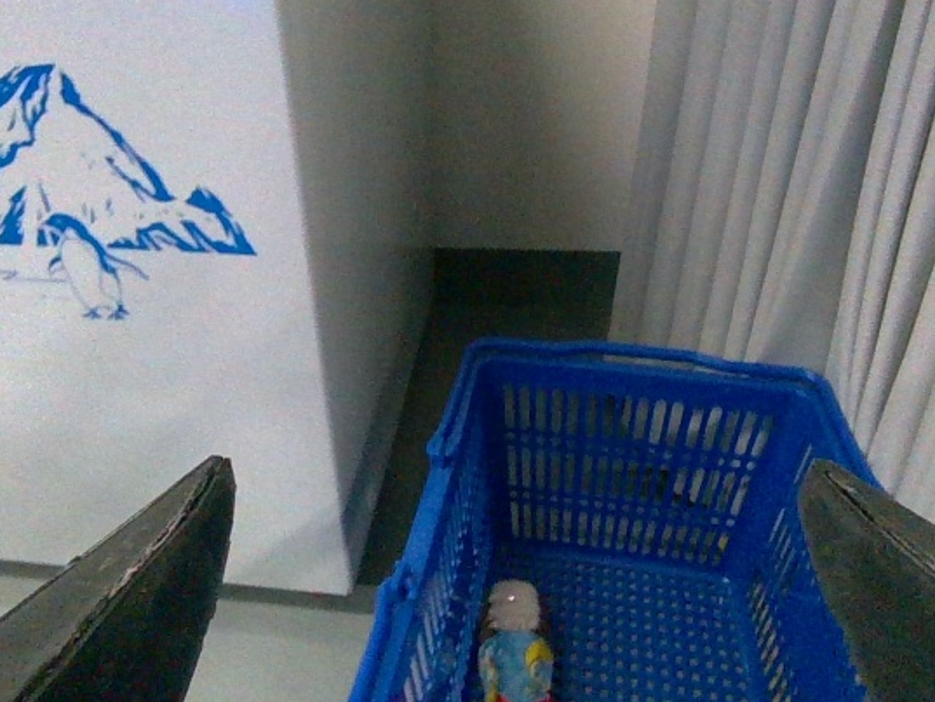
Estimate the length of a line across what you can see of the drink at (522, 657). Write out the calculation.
Real size ≈ 6.4 cm
Edges: (479, 659), (552, 657)
Size in pixels = √((552 − 479)² + (659 − 657)²) = 73 px
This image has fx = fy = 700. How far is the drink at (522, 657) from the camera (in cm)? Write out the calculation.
Depth = focal length × real size ÷ size in pixels = 700 × 6.4 ÷ 73 = 61.4 cm
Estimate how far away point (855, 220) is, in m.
0.504
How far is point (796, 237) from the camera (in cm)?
55.4
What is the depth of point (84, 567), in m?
0.074
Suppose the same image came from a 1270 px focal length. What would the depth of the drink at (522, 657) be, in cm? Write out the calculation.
Depth = focal length × real size ÷ size in pixels = 1270 × 6.4 ÷ 73 = 111.3 cm
